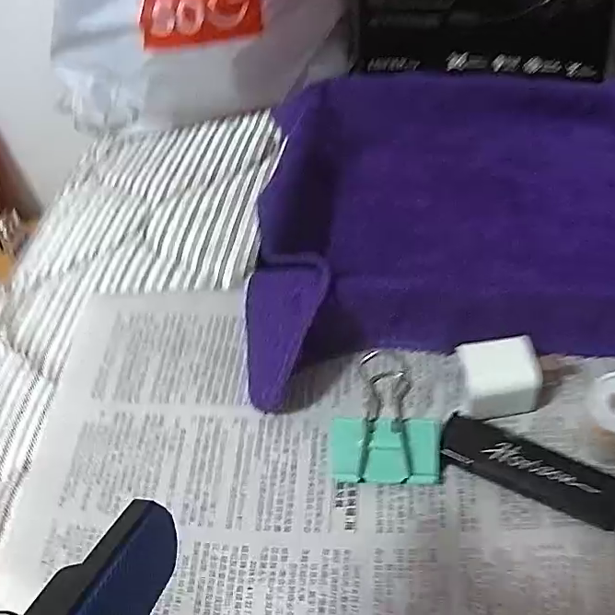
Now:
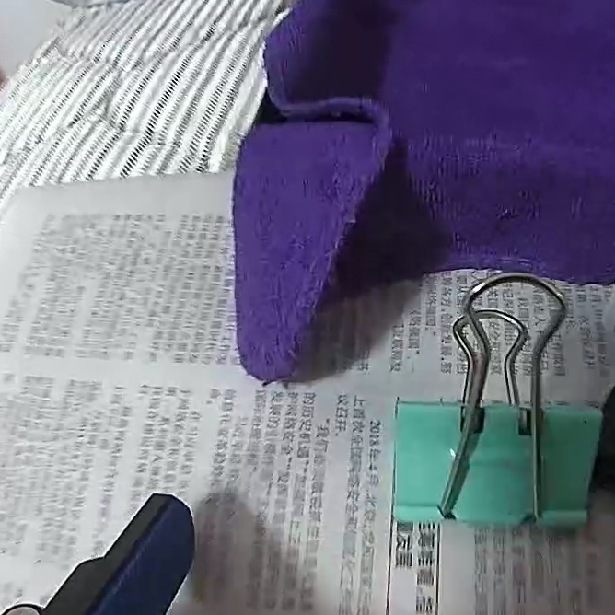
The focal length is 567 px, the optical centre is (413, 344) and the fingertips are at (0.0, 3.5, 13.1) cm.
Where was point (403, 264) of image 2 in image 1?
[340, 347]
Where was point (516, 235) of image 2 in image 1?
[408, 327]
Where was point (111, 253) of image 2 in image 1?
[166, 339]
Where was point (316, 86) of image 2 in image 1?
[288, 241]
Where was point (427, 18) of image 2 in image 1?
[367, 173]
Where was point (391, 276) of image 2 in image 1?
[334, 354]
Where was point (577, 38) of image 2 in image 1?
[471, 178]
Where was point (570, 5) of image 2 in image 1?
[472, 147]
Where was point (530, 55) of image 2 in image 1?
[439, 194]
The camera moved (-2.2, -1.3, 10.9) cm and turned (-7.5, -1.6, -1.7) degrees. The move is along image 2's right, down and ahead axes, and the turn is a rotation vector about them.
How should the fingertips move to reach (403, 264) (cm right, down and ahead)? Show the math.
Match in image 1: (340, 347)
Lens distortion: small
Corrected for the turn = (340, 347) rotated by (7.5, 1.6, 1.7) degrees = (357, 271)
Shift in x = 357 − 403 = -46 px
Pixels from centre = 357 − 413 = -56 px
Depth = (focal length × move right − pixels from centre × move ahead) / shift = (567 × (-2.2) − (-56) × 10.9) / (-46) = (-1247.4 − (-610.4)) / (-46) = -637 / (-46) = 13.8 cm
Right of the camera = (x − centre x) × depth / focal length = (403 − 413) × 13.8 / 567 = -0.2 cm
Down from the camera = (y − centre y) × depth / focal length = (264 − 344) × 13.8 / 567 = -1.9 cm
From the fingertips = (right, down, depth) − fingertips = (-0.2, -1.9, 13.8) − (0.0, 3.5, 13.1) = (-0.2, -5.4, 0.7) cm
Would the fingertips close on that exact spot? no
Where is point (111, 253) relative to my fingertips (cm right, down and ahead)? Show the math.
Match in image 1: (166, 339)
Lens distortion: too large to triangulate
Depth by eye ≈ 15.6 cm
Right of the camera ≈ -9.3 cm
Down from the camera ≈ -2.8 cm
From the fingertips = (right, down, depth) − fingertips = (-9.3, -2.8, 15.6) − (0.0, 3.5, 13.1) = (-9.3, -6.3, 2.5) cm
Would the fingertips close on that exact spot? no
